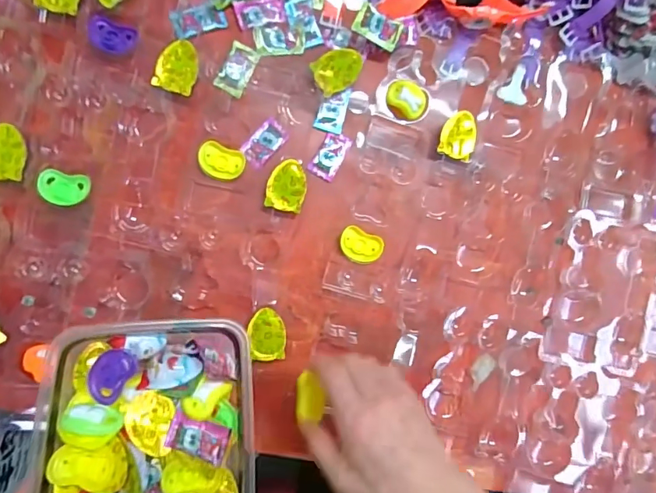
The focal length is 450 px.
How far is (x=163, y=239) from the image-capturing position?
17.59 inches

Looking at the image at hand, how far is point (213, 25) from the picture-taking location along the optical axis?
47.2cm

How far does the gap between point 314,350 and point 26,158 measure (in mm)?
340

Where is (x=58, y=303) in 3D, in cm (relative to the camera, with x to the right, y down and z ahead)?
(-26.5, 5.6, 44.0)

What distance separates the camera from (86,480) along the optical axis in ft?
1.091

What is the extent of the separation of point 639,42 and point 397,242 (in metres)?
0.361

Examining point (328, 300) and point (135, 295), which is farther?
point (328, 300)

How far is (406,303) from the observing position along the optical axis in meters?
0.486

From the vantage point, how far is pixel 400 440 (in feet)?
1.058

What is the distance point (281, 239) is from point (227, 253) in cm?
5.9

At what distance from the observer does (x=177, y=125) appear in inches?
17.87

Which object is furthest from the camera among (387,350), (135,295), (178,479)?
(387,350)

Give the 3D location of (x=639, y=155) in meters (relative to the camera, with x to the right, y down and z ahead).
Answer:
(0.373, -0.109, 0.537)

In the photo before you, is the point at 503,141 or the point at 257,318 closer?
the point at 257,318

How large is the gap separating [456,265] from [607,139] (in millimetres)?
250

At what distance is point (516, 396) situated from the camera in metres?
0.507

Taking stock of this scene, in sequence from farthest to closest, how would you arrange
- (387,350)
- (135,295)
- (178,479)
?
(387,350)
(135,295)
(178,479)

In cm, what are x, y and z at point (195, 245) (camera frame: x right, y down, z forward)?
(-13.2, -0.1, 44.9)

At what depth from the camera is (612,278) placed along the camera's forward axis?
52.3 cm

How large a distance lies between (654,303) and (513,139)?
25.5cm

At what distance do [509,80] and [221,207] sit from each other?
1.158 ft

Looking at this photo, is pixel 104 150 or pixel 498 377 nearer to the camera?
pixel 104 150

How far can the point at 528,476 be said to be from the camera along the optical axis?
0.502 meters
